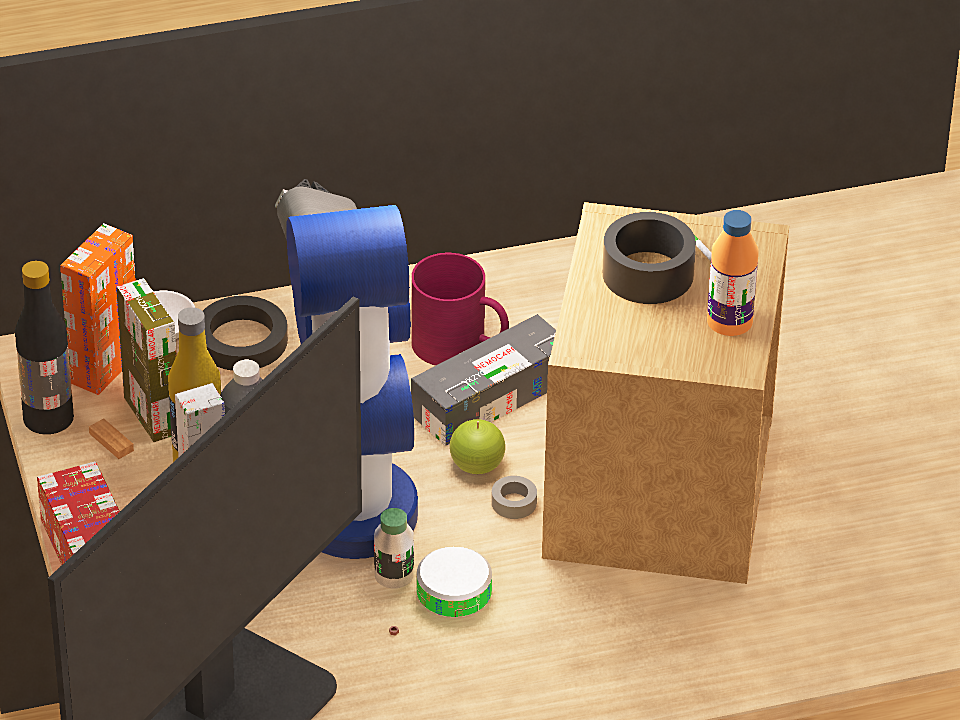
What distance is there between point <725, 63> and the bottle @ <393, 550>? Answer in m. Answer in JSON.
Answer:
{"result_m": 0.99}
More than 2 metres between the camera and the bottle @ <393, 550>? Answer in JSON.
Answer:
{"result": true}
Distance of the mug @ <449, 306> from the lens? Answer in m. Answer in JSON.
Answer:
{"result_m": 4.42}
